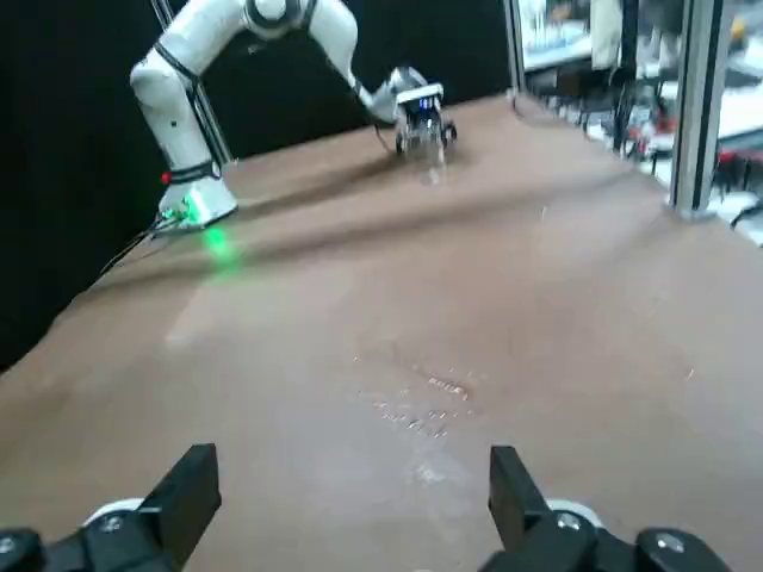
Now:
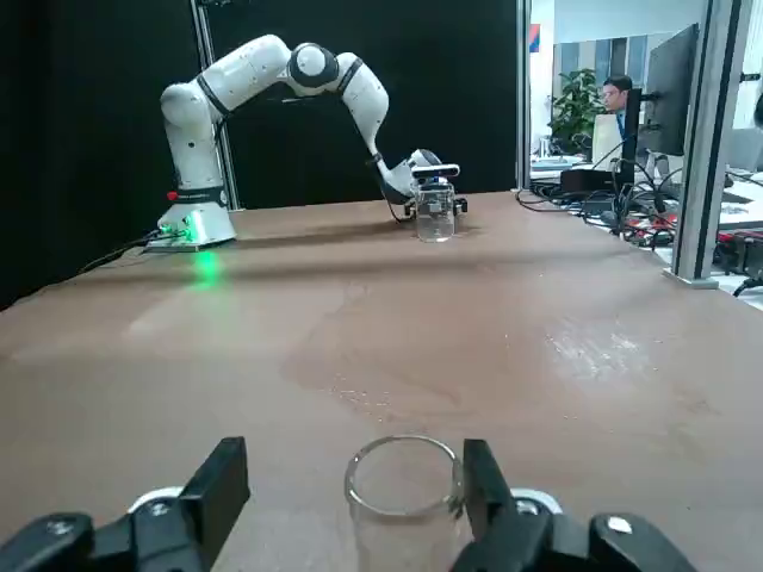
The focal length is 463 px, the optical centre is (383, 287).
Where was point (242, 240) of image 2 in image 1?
[244, 207]
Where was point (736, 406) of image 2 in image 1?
[719, 368]
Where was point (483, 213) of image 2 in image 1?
[477, 134]
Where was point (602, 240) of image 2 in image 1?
[602, 162]
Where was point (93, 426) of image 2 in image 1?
[163, 455]
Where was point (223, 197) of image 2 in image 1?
[215, 168]
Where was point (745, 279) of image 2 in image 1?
[744, 204]
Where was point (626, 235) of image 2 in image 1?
[627, 150]
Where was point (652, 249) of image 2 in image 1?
[653, 168]
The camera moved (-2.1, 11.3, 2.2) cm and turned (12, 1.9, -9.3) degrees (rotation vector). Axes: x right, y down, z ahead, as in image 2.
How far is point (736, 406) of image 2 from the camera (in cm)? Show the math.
Match in image 1: (719, 368)
Lens distortion: small
Without the rotation = (719, 368) rotated by (-12, -1.9, 9.3) degrees = (693, 526)
Shift in y = 526 - 406 = 120 px
Pixels from centre = 526 - 287 = 239 px
Depth = (focal length × move down - pixels from centre × move ahead) / shift = (463 × 11.3 - 239 × 2.2) / 120 = (5231.9 - 525.8) / 120 = 4706.1 / 120 = 39.2 cm
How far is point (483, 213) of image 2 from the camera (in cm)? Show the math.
Match in image 1: (477, 134)
Lens distortion: small
Without the rotation = (477, 134) rotated by (-12, -1.9, 9.3) degrees = (472, 251)
Shift in y = 251 - 213 = 38 px
Pixels from centre = 251 - 287 = -36 px
Depth = (focal length × move down - pixels from centre × move ahead) / shift = (463 × 11.3 - (-36) × 2.2) / 38 = (5231.9 - (-79.2)) / 38 = 5311.1 / 38 = 139.8 cm
